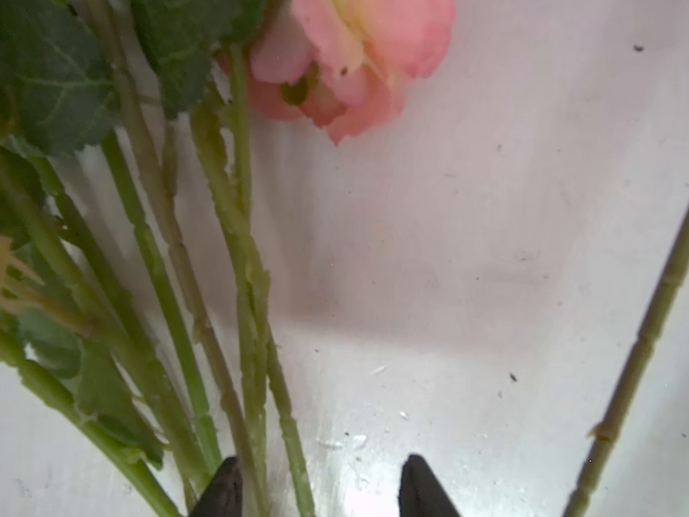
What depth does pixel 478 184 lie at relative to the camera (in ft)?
0.429

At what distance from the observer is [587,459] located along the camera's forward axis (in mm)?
141

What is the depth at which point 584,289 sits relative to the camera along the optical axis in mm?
135

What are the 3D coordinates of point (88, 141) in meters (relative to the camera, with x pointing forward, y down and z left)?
(0.085, -0.023, 0.054)

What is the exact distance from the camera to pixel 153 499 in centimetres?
11.3

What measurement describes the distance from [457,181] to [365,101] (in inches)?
1.75

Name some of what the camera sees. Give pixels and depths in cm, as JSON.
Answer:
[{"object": "pink bloom", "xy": [361, 2], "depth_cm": 7.9}]

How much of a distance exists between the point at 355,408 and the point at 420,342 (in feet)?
0.097

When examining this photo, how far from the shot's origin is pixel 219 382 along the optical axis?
134 mm

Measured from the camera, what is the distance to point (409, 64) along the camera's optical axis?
90 millimetres

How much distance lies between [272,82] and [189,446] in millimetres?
100

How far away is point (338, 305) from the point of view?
135 mm

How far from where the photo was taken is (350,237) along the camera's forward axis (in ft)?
0.434

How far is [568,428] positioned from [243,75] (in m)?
0.138

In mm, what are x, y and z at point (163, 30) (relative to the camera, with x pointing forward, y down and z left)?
(73, -39, 33)
